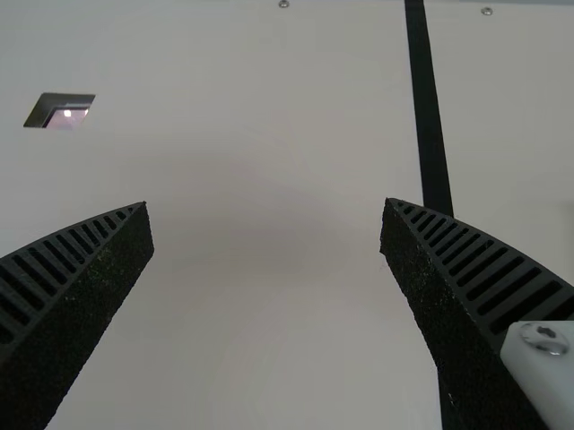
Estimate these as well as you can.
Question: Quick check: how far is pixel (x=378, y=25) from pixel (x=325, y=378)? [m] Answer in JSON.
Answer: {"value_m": 0.40}

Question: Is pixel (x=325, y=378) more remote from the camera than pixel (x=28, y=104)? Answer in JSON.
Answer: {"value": false}

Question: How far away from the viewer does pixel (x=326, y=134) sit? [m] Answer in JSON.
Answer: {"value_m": 0.35}

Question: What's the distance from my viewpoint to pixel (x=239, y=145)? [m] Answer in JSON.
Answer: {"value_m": 0.35}

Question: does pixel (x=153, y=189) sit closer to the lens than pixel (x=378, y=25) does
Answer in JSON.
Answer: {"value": true}

